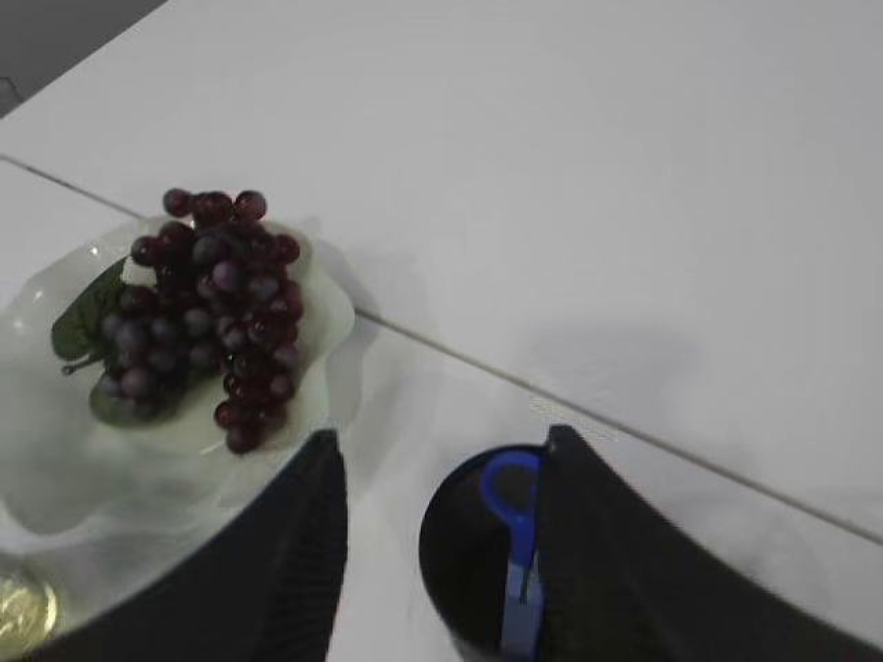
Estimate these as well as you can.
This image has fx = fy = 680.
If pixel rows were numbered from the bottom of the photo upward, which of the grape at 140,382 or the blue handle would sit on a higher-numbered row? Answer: The grape.
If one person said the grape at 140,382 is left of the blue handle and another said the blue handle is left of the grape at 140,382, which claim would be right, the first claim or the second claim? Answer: The first claim.
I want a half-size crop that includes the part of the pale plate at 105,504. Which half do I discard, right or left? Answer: Right.
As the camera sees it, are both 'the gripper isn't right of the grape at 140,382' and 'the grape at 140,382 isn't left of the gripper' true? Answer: No.
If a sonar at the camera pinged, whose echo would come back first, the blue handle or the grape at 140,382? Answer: The blue handle.
